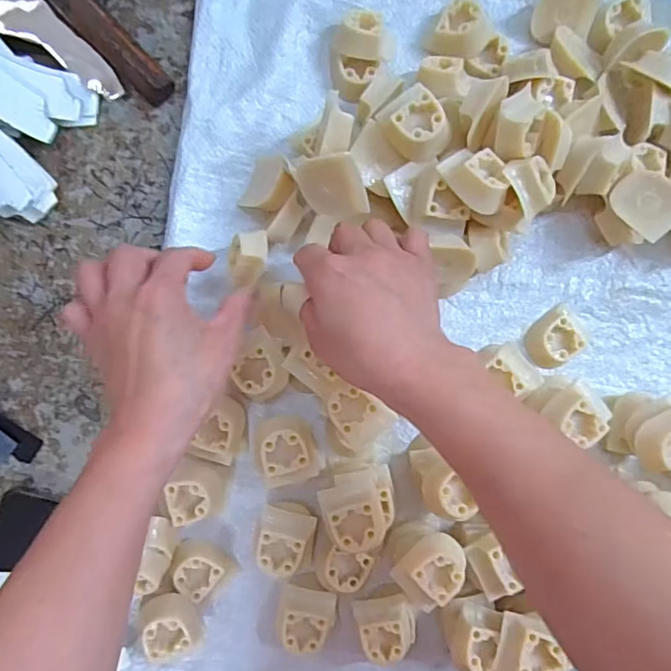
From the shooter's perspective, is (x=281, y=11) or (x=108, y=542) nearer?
(x=108, y=542)

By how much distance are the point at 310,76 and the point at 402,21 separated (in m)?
0.082

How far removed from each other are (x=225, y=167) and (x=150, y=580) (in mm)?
296

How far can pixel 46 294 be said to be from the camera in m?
0.384

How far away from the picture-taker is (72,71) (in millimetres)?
373

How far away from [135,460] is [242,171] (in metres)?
0.227

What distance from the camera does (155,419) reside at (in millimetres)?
264

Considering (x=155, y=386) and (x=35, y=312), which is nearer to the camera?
(x=155, y=386)

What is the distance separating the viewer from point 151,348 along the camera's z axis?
0.271 m

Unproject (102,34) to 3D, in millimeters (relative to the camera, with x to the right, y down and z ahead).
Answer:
(-162, -210, 361)

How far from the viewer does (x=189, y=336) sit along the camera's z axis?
27.8 centimetres

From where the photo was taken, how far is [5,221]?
0.380 metres

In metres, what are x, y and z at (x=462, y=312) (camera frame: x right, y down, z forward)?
(0.097, -0.018, 0.396)

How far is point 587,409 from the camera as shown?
339mm

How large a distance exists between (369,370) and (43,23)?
34.6cm

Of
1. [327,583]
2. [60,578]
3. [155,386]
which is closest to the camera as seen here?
[60,578]

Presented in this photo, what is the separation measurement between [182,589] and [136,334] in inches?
7.97

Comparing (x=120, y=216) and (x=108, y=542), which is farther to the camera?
(x=120, y=216)

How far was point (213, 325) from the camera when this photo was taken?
1.003 ft

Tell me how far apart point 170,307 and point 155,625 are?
22.5 centimetres

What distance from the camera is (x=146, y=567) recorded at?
35.1cm

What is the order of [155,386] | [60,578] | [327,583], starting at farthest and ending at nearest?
[327,583], [155,386], [60,578]

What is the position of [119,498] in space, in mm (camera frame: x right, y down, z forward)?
(-103, 78, 247)
